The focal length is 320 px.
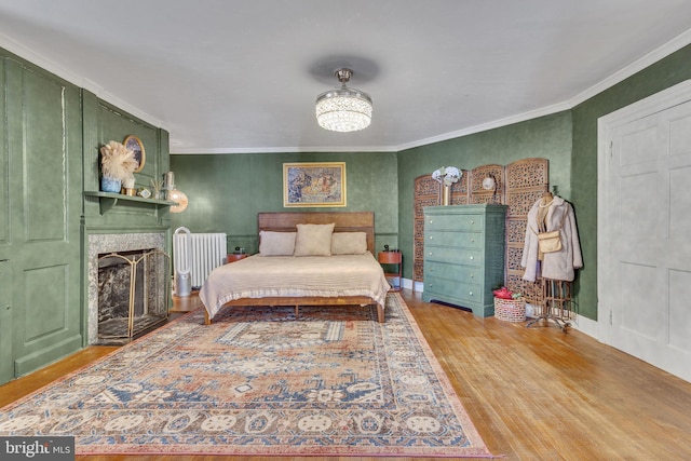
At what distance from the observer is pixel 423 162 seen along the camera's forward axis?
5445mm

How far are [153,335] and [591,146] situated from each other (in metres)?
4.99

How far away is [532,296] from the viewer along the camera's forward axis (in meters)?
3.97

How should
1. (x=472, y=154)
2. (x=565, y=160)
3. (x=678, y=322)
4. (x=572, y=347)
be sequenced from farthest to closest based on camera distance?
(x=472, y=154)
(x=565, y=160)
(x=572, y=347)
(x=678, y=322)

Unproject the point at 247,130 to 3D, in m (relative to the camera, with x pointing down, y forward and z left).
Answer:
(-1.48, 4.75, 1.44)

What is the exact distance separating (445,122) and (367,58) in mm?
2129

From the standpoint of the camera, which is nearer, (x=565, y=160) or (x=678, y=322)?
(x=678, y=322)

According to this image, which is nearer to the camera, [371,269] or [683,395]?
[683,395]

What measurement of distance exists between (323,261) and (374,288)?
916mm

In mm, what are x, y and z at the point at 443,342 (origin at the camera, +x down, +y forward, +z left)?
(1090, 3131, -949)

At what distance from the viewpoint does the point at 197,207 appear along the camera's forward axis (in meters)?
5.91

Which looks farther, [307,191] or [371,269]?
[307,191]

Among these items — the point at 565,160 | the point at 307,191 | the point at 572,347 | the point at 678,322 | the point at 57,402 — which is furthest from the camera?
the point at 307,191

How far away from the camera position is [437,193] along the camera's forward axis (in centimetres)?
521

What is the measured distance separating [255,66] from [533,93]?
289 centimetres

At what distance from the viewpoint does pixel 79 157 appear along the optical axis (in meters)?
3.09

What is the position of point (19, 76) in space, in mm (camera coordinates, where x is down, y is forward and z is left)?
(-1203, 2512, 2536)

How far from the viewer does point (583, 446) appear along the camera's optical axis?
5.44ft

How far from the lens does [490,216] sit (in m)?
4.12

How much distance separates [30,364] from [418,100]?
4.33 metres

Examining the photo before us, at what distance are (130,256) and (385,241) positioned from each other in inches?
154

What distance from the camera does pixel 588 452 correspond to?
1608 millimetres

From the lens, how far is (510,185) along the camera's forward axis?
4.34 metres
